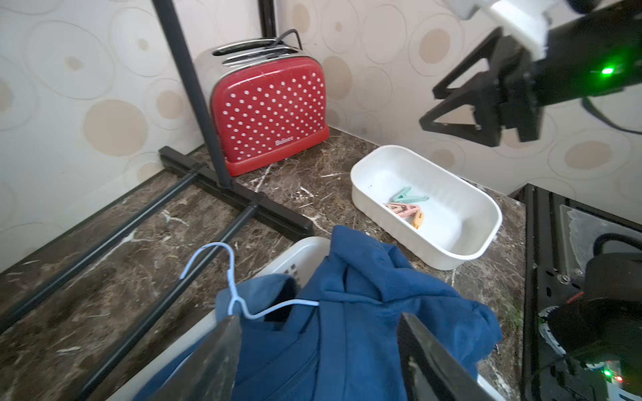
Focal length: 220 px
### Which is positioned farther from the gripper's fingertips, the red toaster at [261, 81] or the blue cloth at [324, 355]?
The red toaster

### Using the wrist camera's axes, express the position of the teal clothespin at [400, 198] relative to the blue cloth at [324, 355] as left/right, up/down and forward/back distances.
16.2 cm right, 12.3 cm up, 27.7 cm forward

